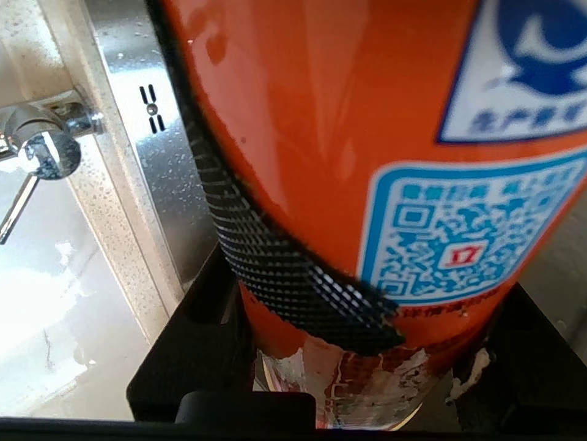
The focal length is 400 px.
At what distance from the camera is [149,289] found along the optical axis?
0.628 metres

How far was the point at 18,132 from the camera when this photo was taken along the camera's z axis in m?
0.343

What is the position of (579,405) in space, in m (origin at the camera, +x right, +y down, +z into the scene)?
(0.055, 0.036, 0.072)

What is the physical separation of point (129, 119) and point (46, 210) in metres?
0.181

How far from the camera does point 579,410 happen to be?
7.2cm

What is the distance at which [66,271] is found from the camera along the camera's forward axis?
0.536 metres

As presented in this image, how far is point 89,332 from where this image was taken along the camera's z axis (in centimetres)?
60.1

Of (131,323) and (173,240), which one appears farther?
(131,323)

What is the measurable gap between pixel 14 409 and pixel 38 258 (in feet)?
0.808

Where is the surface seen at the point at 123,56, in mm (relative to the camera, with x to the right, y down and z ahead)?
(-155, -150, 369)

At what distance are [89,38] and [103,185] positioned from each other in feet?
0.667

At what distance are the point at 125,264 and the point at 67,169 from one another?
264mm

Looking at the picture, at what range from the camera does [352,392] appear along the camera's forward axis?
0.089 meters

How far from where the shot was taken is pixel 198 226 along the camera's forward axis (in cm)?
50.9

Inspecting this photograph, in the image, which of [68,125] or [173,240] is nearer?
[68,125]

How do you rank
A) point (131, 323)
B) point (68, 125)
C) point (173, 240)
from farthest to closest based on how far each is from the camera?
point (131, 323), point (173, 240), point (68, 125)

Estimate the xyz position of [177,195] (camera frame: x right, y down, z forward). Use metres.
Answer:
(-0.135, -0.029, 0.472)

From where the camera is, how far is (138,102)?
396 mm

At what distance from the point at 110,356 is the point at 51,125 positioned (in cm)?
43.4

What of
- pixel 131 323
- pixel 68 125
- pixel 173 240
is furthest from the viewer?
pixel 131 323

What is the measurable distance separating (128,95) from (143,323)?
1.323 feet

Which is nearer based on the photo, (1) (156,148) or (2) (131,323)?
(1) (156,148)

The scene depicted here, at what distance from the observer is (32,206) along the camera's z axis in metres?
0.473
